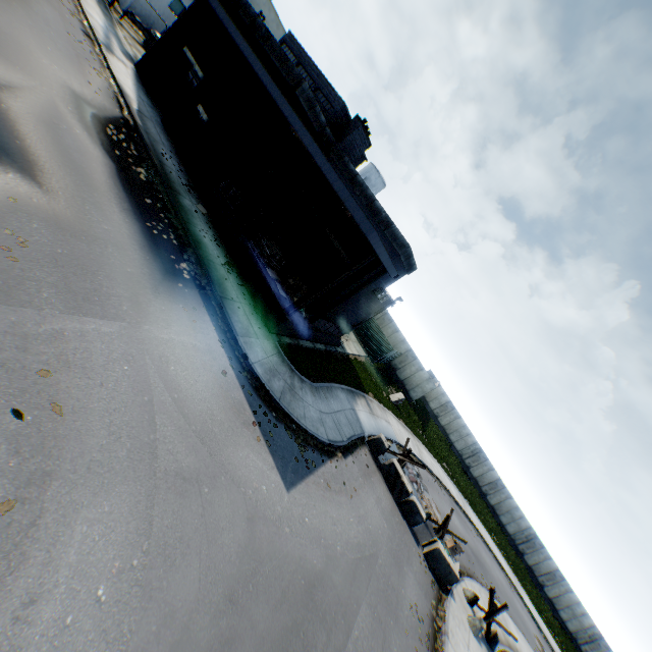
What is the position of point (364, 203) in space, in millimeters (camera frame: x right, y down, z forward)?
(2014, -6472, 17188)

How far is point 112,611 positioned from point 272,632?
338 centimetres

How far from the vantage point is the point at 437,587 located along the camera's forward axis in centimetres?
1446

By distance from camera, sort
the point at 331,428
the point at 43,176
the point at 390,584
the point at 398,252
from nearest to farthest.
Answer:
1. the point at 43,176
2. the point at 390,584
3. the point at 331,428
4. the point at 398,252

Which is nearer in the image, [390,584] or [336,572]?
[336,572]

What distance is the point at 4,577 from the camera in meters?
3.85

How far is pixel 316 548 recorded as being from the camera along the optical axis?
29.3 ft

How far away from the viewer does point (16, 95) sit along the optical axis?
8.98 m

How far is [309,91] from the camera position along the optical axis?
15055 mm

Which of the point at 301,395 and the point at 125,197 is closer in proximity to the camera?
the point at 125,197

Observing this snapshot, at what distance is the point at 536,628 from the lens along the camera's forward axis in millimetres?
27031

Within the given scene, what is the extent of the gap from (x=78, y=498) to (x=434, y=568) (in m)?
16.0

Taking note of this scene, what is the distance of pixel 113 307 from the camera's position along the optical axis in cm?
764

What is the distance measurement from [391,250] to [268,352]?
8231 millimetres

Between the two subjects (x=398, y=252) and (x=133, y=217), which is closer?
(x=133, y=217)

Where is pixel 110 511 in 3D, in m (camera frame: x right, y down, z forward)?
(-3.42, 2.95, 5.18)

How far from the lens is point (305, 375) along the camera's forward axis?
14.8 metres

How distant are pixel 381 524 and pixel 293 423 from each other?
5.94m

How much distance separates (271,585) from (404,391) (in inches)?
1170

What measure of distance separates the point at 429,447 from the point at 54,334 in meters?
31.1

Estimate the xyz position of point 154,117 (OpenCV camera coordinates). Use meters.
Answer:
(-9.00, -10.92, 17.09)

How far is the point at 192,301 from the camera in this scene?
1064 centimetres

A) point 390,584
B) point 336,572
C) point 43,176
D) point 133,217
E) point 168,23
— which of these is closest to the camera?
point 43,176
